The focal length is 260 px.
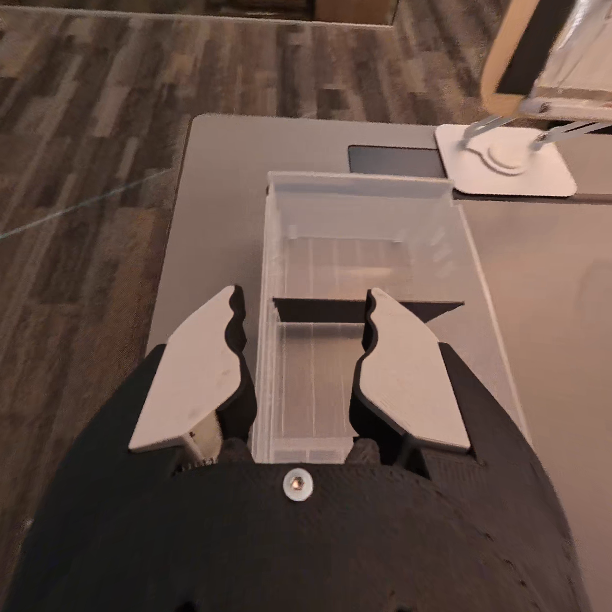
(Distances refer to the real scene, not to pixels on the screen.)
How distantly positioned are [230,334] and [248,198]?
35.2 centimetres

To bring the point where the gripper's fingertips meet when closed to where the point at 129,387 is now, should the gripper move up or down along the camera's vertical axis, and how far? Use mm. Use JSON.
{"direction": "down", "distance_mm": 33}

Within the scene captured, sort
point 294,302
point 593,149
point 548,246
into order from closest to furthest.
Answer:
point 294,302 → point 548,246 → point 593,149

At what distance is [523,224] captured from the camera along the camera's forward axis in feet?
1.346

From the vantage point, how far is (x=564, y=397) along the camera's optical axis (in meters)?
0.313

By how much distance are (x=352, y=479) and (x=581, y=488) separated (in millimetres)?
403

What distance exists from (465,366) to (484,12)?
3580 mm

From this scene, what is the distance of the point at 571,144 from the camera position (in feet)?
1.609

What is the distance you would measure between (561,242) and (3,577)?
1.613 meters

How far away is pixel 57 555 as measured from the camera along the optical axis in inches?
1.75

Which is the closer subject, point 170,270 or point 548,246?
point 170,270

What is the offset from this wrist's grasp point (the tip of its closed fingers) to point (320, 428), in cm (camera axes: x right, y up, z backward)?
(1.6, -14.5, -13.9)

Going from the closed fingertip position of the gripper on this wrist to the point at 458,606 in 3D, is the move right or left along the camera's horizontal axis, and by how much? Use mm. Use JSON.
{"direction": "right", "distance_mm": 22}

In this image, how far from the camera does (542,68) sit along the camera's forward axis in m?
0.276

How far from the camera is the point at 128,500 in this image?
0.051m

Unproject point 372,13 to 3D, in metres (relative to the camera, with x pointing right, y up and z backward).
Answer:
(0.498, 2.192, -1.925)

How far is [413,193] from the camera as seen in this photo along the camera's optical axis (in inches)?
12.02

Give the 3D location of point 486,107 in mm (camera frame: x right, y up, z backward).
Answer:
(215, 237, -306)

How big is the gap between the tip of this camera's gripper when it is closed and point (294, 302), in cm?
11.5

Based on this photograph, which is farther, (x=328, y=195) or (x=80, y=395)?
(x=80, y=395)

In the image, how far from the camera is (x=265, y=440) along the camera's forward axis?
0.717 feet

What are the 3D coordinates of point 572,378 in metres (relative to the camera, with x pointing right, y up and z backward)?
(0.335, -0.091, -0.323)

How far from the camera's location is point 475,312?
25.4 cm

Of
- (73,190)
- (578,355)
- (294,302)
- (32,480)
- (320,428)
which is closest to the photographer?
(294,302)

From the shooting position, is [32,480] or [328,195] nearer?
[328,195]

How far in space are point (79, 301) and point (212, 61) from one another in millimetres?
1778

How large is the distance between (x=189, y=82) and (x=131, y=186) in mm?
896
